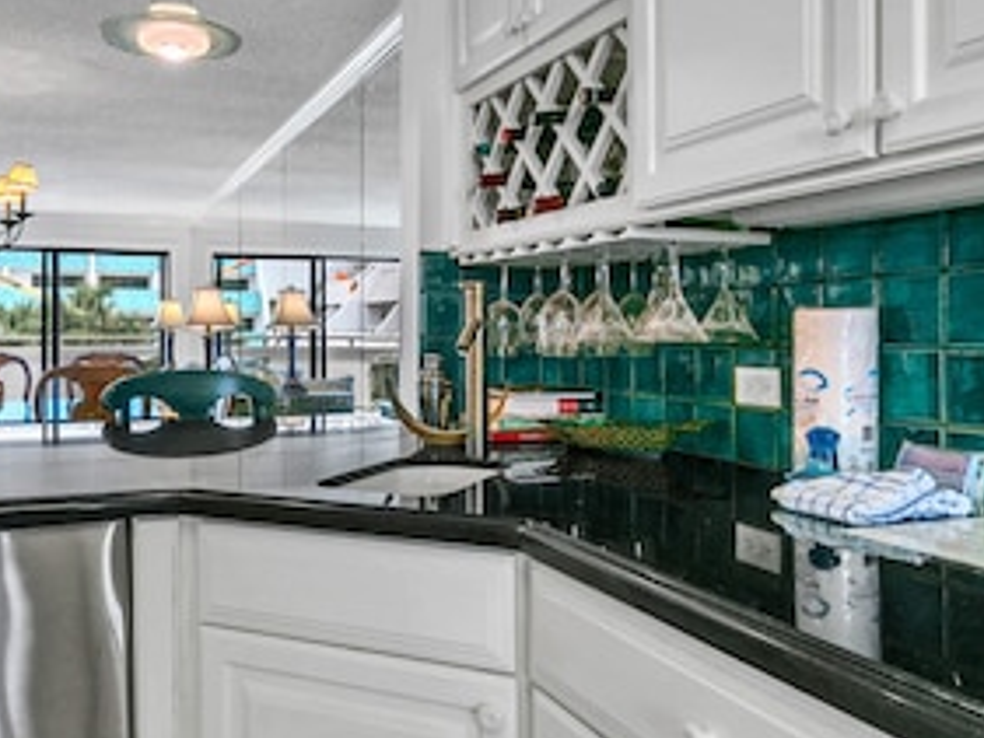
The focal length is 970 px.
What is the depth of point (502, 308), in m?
2.199
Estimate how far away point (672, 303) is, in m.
1.688
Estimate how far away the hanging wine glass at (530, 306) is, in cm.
212.7
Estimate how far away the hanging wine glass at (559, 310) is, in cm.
191.2
